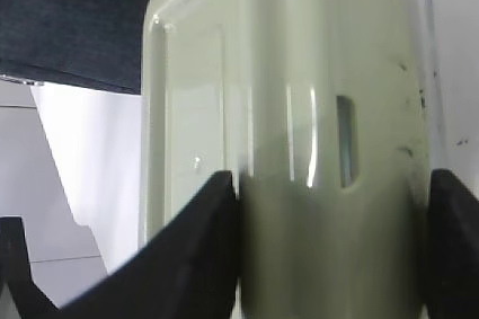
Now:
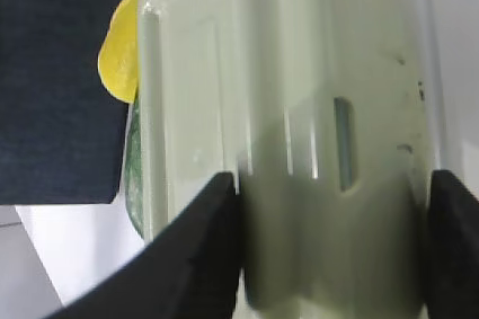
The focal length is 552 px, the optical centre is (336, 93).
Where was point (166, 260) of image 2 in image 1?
on the gripper
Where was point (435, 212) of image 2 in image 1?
on the gripper
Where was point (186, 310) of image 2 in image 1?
on the gripper
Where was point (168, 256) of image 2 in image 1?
on the gripper
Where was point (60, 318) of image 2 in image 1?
on the gripper
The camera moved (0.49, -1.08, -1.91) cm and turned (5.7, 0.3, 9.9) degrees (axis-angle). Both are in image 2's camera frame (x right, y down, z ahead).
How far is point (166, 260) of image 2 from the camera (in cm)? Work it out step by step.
Same point in image 1: it moves with the camera, so can't triangulate
Depth by eye ≈ 8.4 cm
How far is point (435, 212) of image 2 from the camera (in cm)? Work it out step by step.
Same point in image 1: it moves with the camera, so can't triangulate
Depth by eye ≈ 10.5 cm
